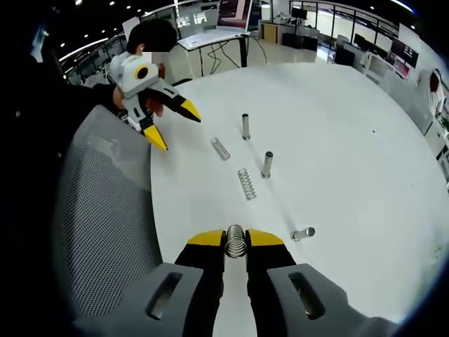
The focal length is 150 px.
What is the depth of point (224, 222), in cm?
21.3
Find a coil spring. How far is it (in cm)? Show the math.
Position in the image: (243, 175)
Edge pixels: (241, 169), (252, 198)
Size in pixels = √((252 - 241)² + (198 - 169)²) = 31 px
True size ≈ 5.3 cm
Distance = focal length · true size / size in pixels = 150 · 5.3 / 31 = 25.6 cm
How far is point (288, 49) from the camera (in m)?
3.070
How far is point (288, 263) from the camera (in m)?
0.060
